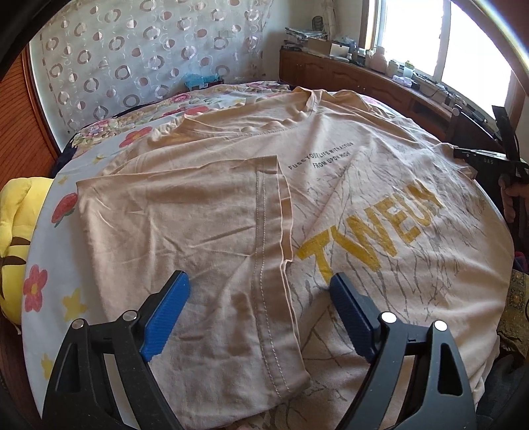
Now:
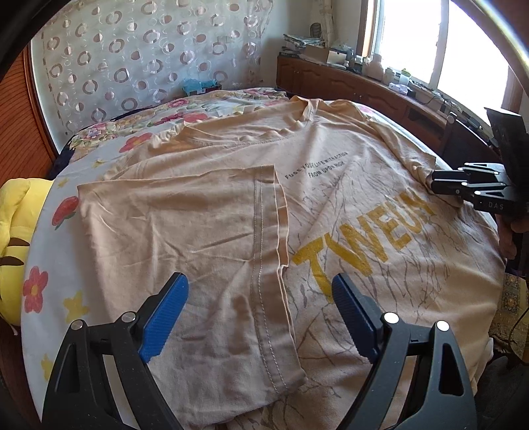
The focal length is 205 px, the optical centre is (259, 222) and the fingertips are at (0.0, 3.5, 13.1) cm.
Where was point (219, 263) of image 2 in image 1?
[218, 258]
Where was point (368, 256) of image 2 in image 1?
[377, 250]
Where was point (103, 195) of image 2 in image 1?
[102, 190]
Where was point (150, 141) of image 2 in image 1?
[150, 134]
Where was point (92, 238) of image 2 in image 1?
[89, 234]
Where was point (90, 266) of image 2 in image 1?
[87, 263]
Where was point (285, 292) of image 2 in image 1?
[289, 289]
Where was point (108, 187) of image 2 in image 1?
[107, 182]
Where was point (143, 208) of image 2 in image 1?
[142, 202]
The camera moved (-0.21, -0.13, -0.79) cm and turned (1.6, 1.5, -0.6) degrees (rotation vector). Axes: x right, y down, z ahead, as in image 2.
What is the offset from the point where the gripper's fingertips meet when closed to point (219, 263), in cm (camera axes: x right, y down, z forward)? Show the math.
In image 1: (218, 258)
Lens distortion: small
With the camera's turn undone = (218, 258) rotated by (-1.6, -1.5, 0.6) degrees = (212, 264)
Shift in x = 212 - 219 = -7 px, too small to triangulate
Estimated depth ~ 13.3 cm
Right of the camera = (x - centre x) * depth / focal length = (219 - 259) * 13.3 / 205 = -2.6 cm
Down from the camera = (y - centre y) * depth / focal length = (263 - 222) * 13.3 / 205 = 2.7 cm
Offset = (right, down, depth) - fingertips = (-2.6, 2.7, 13.3) - (0.0, 3.5, 13.1) = (-2.6, -0.8, 0.2) cm
Would the fingertips close on that exact spot? maybe
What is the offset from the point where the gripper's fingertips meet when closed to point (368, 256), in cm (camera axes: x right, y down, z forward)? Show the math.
In image 1: (377, 250)
Lens distortion: too large to triangulate
Estimated depth ~ 13.3 cm
Right of the camera ~ 8.0 cm
Down from the camera ~ 2.5 cm
Offset = (right, down, depth) - fingertips = (8.0, 2.5, 13.3) - (0.0, 3.5, 13.1) = (8.0, -1.0, 0.2) cm
Would the fingertips close on that exact spot? no
